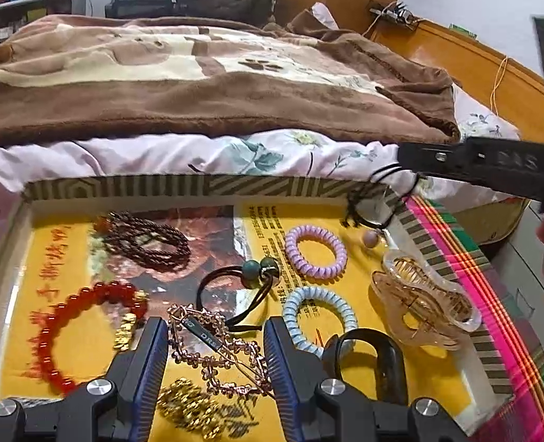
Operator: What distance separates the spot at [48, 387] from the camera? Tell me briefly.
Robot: 12.4 centimeters from the camera.
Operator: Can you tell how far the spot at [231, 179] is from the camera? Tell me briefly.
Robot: The spot at [231, 179] sits about 25.6 centimeters away.
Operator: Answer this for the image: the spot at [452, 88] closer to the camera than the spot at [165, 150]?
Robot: No
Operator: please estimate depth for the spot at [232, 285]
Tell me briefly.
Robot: It's 20.9 centimeters away.
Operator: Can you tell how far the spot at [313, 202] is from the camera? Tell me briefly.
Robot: It's about 29.1 centimeters away.
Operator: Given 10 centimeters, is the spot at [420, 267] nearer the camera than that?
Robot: No
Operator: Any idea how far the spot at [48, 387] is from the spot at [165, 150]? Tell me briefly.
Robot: It's about 34.5 centimeters.
